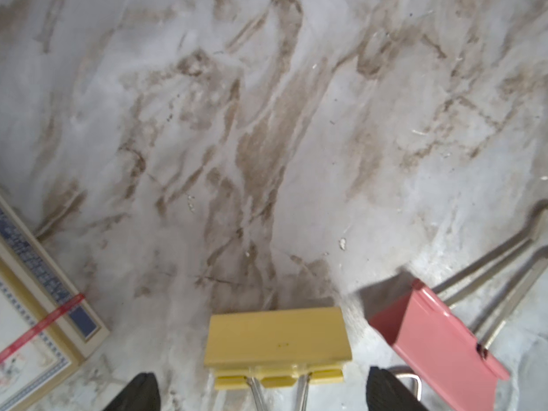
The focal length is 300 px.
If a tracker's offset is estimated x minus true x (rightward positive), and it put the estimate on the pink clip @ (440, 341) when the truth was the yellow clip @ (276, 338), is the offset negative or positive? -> Positive
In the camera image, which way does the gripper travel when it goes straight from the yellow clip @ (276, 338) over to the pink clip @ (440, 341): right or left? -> Right
